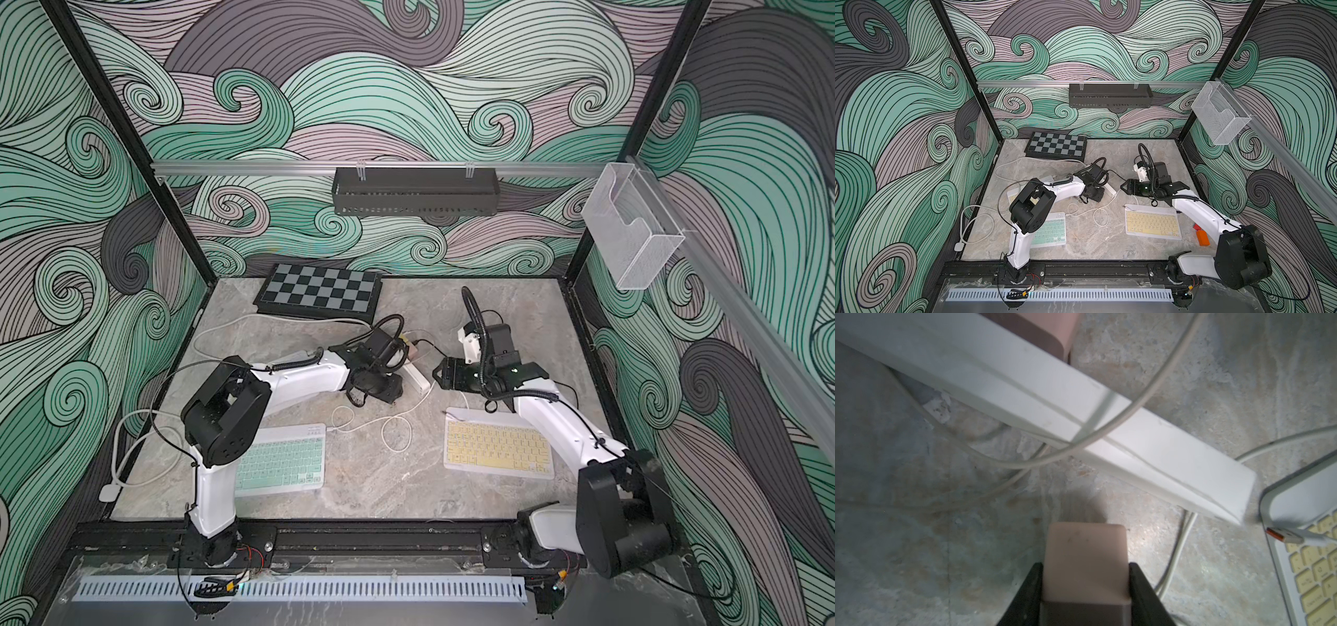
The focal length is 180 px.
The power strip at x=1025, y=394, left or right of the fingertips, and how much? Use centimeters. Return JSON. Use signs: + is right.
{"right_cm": -2.0}
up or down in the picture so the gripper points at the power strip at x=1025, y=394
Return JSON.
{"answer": "up"}
